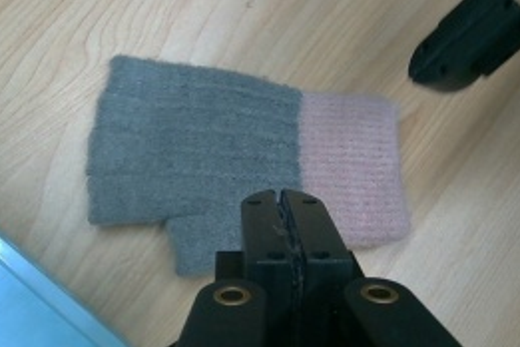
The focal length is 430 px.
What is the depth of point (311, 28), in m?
0.25
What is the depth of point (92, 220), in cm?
20.5
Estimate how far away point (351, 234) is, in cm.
22.2
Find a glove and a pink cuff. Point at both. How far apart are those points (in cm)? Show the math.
Glove: at (210, 136), depth ≈ 22.1 cm
Pink cuff: at (349, 164), depth ≈ 23.2 cm
Difference across the image ≈ 7.5 cm
Depth difference = 23.2 - 22.1 = 1.1 cm
Distance = sqrt(difference across the image^2 + depth difference^2) = sqrt(7.5^2 + 1.1^2) = 7.6 cm
